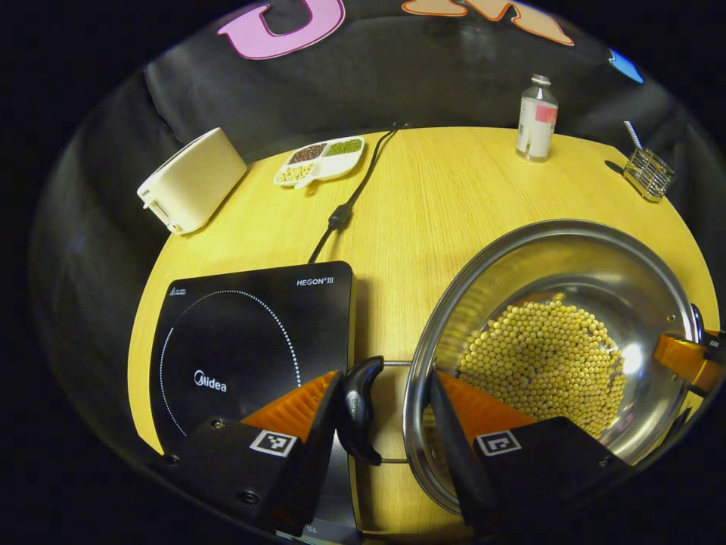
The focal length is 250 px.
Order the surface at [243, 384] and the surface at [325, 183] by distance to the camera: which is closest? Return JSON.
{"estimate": "surface at [243, 384]"}
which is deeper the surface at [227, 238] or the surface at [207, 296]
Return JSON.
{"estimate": "surface at [227, 238]"}
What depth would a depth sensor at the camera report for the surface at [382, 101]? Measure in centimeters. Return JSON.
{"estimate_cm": 37.5}
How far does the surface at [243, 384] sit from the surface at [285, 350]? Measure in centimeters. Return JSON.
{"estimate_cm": 5.3}
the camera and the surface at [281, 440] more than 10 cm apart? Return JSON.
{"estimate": false}
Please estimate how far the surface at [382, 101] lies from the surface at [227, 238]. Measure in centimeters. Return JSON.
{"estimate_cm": 41.7}
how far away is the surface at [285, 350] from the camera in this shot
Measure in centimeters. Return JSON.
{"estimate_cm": 16.8}
